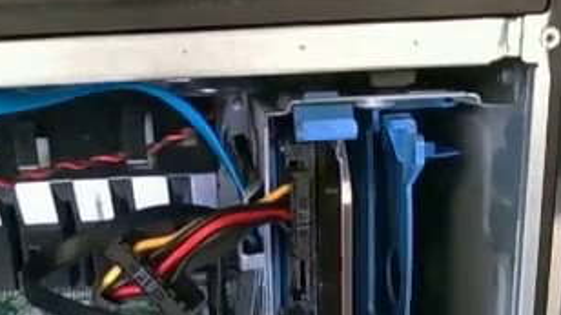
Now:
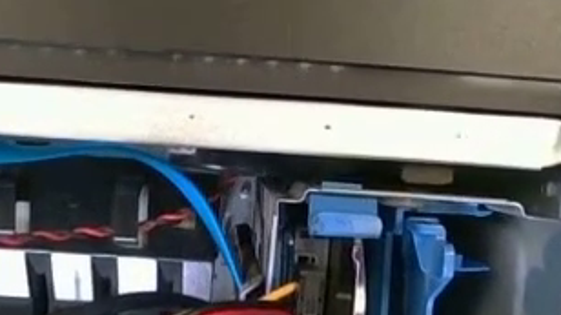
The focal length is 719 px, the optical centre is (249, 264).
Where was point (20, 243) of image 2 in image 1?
[46, 175]
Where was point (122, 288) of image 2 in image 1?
[139, 204]
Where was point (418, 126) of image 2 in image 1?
[379, 38]
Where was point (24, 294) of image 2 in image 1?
[53, 220]
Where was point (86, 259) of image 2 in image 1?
[104, 183]
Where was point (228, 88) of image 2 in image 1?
[213, 23]
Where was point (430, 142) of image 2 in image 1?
[391, 51]
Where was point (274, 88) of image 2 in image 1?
[252, 18]
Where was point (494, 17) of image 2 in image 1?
out of view
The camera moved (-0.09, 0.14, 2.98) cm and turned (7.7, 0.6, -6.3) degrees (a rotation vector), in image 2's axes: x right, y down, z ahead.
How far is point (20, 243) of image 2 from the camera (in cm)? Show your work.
In image 1: (46, 175)
Lens distortion: small
Corrected for the turn = (46, 175) rotated by (-7.7, -0.6, 6.3) degrees = (45, 250)
Disparity in x = 45 - 20 = 25 px
Pixels from centre = 45 - 249 = -204 px
Depth = (focal length * move right - pixels from centre * move ahead) / disparity = (719 * (-0.09) - (-204) * 2.98) / 25 = (-64.71 - (-607.92)) / 25 = 543.21 / 25 = 21.7 cm
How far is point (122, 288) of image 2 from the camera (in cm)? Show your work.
In image 1: (139, 204)
Lens distortion: small
Corrected for the turn = (139, 204) rotated by (-7.7, -0.6, 6.3) degrees = (134, 288)
Disparity in x = 134 - 122 = 12 px
Pixels from centre = 134 - 249 = -115 px
Depth = (focal length * move right - pixels from centre * move ahead) / disparity = (719 * (-0.09) - (-115) * 2.98) / 12 = (-64.71 - (-342.7)) / 12 = 277.99 / 12 = 23.2 cm
